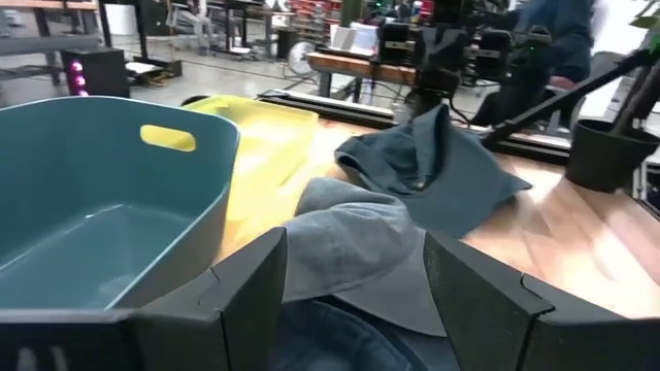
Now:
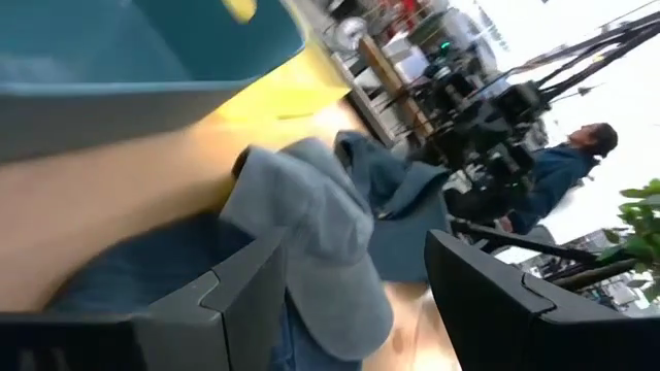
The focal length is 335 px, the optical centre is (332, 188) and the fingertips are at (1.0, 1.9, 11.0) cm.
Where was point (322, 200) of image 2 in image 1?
[340, 228]
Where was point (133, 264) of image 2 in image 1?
out of view
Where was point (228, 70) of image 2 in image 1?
[208, 193]
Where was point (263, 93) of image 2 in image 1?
[253, 177]
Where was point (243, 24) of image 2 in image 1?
[193, 150]
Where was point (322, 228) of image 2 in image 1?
[357, 248]
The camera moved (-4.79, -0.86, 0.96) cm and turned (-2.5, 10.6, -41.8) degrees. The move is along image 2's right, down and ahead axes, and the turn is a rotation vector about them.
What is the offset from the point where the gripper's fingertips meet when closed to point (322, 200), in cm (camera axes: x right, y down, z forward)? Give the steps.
Match in image 1: (340, 228)
Lens distortion: small
Without the rotation = (340, 228) rotated by (2.5, -10.6, 41.8) degrees = (259, 188)
Shift in x = 259 - 322 = -63 px
Pixels from centre = 259 - 332 = -73 px
Depth = (focal length * move right - pixels from centre * move ahead) / shift = (335 * (-4.79) - (-73) * 0.96) / (-63) = (-1604.65 - (-70.08)) / (-63) = -1534.57 / (-63) = 24.4 cm
Right of the camera = (x - centre x) * depth / focal length = (322 - 332) * 24.4 / 335 = -0.7 cm
Down from the camera = (y - centre y) * depth / focal length = (200 - 188) * 24.4 / 335 = 0.9 cm
From the fingertips = (right, down, depth) - fingertips = (-0.7, 0.9, 24.4) - (1.0, 1.9, 11.0) = (-1.7, -1.0, 13.4) cm
Between the fingers? no
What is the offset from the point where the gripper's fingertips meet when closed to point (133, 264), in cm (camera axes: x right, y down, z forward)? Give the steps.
Match in image 1: out of view, so can't triangulate
Depth: about 16.7 cm
Right of the camera = (x - centre x) * depth / focal length = (133 - 332) * 16.7 / 335 = -9.9 cm
Down from the camera = (y - centre y) * depth / focal length = (264 - 188) * 16.7 / 335 = 3.8 cm
From the fingertips = (right, down, depth) - fingertips = (-9.9, 3.8, 16.7) - (1.0, 1.9, 11.0) = (-10.9, 1.9, 5.7) cm
Between the fingers? no
